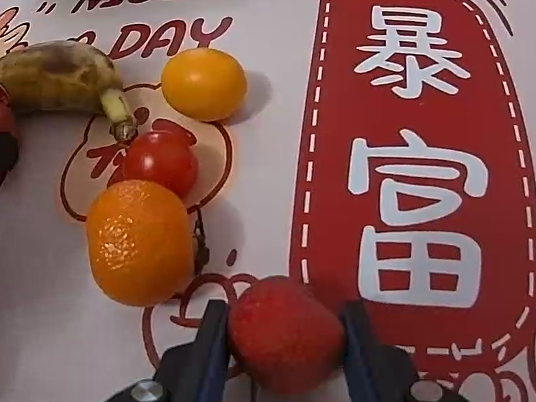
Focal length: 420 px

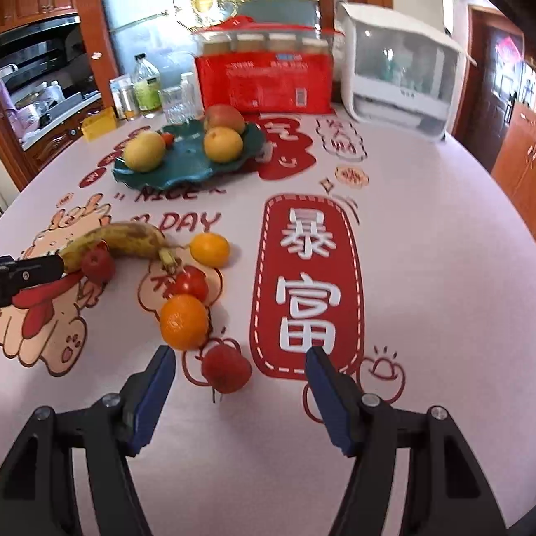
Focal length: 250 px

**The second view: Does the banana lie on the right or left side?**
left

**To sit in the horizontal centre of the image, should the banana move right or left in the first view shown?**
right

